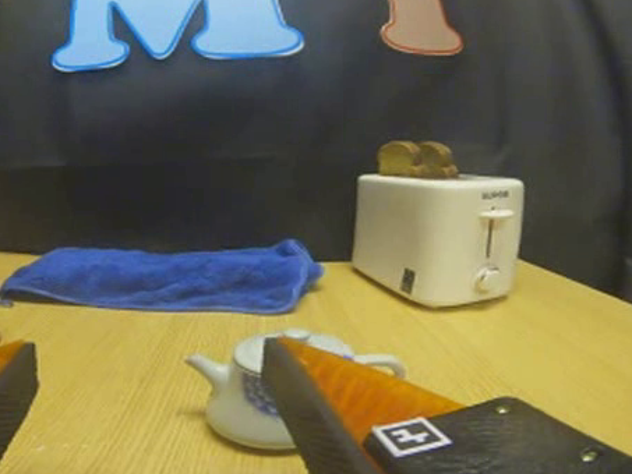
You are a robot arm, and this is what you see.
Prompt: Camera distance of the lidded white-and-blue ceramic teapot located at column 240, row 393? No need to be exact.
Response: 213 mm

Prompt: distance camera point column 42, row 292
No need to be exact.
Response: 400 mm

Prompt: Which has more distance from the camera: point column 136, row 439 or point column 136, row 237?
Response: Point column 136, row 237

